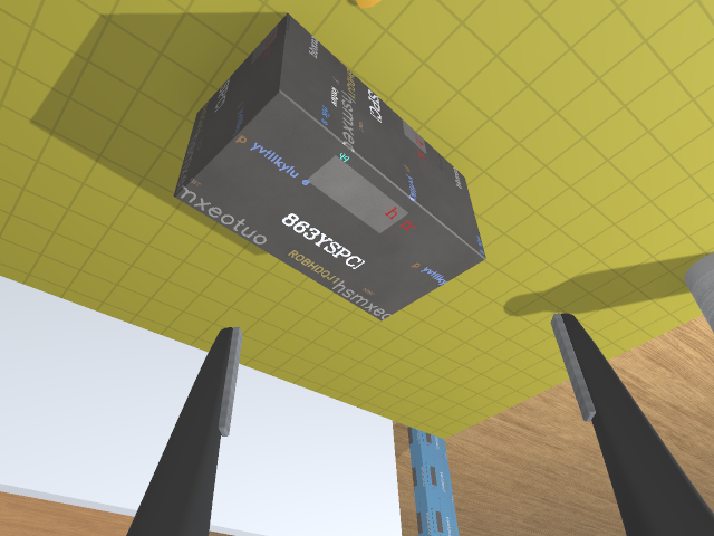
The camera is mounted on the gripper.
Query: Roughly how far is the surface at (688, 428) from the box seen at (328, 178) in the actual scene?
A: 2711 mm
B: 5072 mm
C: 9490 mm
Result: A
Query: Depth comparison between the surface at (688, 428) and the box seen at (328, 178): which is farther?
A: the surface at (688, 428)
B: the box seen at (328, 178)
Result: A
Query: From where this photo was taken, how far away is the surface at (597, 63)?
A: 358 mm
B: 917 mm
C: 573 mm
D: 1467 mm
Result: A
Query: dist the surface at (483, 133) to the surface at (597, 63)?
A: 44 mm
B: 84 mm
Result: B
